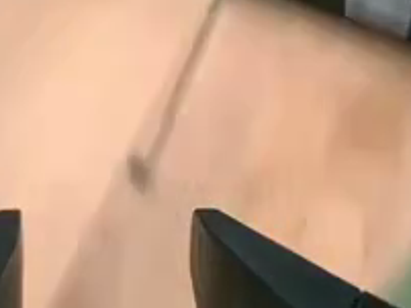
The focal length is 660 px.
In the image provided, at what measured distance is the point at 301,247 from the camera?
40.4 centimetres

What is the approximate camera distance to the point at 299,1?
1.784 feet

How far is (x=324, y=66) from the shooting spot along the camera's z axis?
512mm

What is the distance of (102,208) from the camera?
7.92 inches

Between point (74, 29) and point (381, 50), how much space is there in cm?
34.9

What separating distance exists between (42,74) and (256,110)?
0.253 m

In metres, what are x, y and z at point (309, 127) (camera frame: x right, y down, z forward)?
(0.066, -0.018, 0.468)

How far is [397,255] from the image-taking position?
1.388 ft

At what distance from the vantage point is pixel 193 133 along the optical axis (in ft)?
1.423

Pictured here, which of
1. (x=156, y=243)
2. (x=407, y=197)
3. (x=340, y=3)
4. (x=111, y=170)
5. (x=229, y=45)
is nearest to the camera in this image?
(x=111, y=170)

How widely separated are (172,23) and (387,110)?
27.4cm

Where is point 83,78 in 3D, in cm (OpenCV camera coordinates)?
(-4.4, -2.7, 23.2)

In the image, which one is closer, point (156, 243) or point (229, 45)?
point (156, 243)

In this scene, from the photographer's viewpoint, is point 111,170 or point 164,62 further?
point 164,62

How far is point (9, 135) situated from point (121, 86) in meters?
0.047

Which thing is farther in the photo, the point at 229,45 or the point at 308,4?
the point at 308,4

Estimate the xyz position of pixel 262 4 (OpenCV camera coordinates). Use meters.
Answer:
(0.042, -0.117, 0.538)

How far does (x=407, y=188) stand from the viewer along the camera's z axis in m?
0.459

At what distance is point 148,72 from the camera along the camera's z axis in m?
0.243

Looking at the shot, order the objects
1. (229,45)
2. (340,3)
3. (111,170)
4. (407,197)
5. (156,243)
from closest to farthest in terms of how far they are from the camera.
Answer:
1. (111,170)
2. (156,243)
3. (407,197)
4. (229,45)
5. (340,3)

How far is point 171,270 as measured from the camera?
0.366 meters

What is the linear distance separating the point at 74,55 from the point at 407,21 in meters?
0.367

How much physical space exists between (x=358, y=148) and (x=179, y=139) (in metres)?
0.123
